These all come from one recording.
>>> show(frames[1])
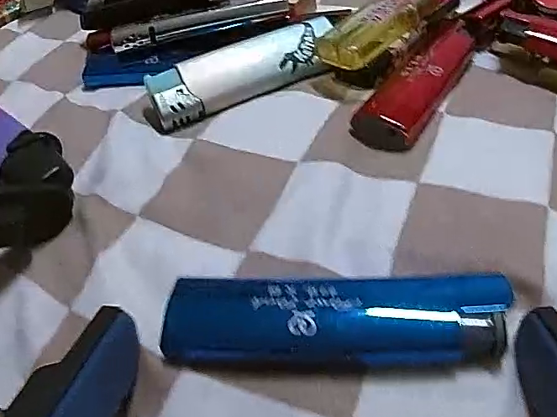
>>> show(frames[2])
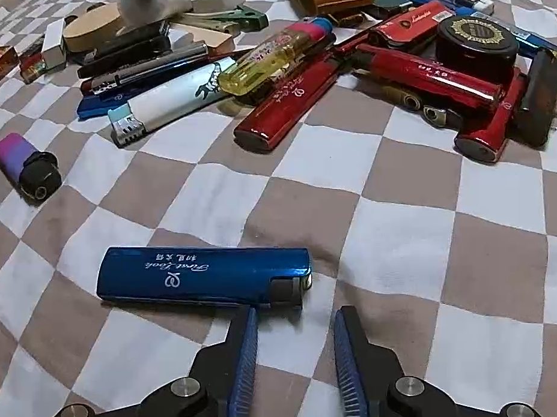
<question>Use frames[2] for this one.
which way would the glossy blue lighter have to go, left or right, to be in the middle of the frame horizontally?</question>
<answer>right</answer>
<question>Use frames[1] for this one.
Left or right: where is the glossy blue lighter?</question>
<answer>right</answer>
